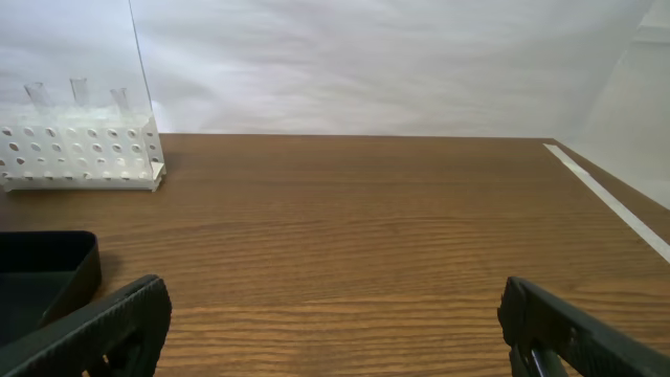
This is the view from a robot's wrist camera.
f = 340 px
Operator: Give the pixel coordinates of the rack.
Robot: x=81, y=157
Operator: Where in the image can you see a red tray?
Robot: Not visible
